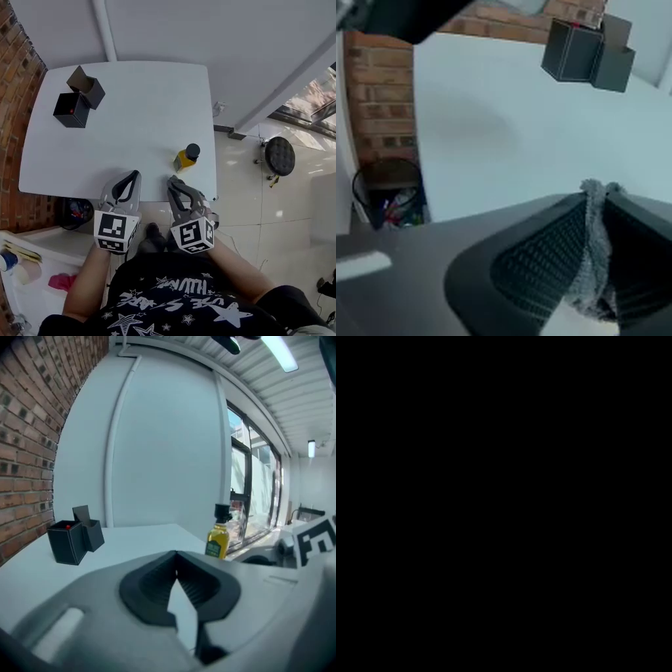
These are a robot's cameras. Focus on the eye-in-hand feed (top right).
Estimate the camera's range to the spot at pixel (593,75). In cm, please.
41.7 centimeters
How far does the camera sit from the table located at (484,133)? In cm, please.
26.7 centimeters
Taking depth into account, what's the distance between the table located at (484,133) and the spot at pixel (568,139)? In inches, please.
4.0 inches
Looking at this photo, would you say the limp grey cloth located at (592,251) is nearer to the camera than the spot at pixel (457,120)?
yes
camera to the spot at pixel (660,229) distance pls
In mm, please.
69 millimeters
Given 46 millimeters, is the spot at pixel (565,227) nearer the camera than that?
no
